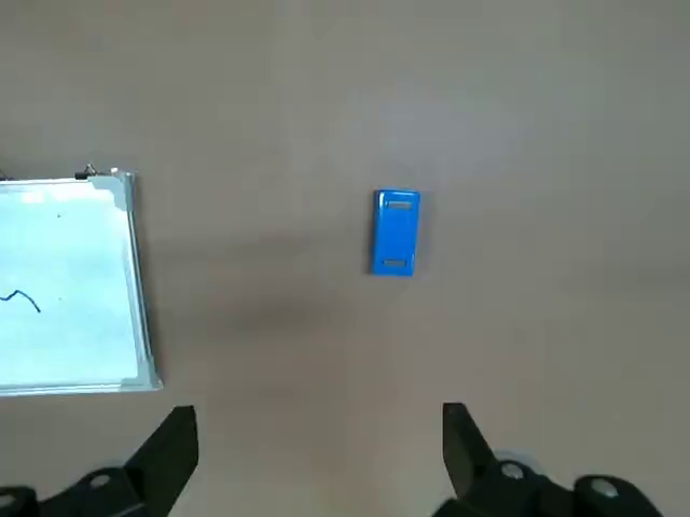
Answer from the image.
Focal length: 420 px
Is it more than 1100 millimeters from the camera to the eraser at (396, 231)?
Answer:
no
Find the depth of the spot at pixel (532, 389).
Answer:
around 595 millimeters
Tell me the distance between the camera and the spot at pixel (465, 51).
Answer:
around 513 millimeters
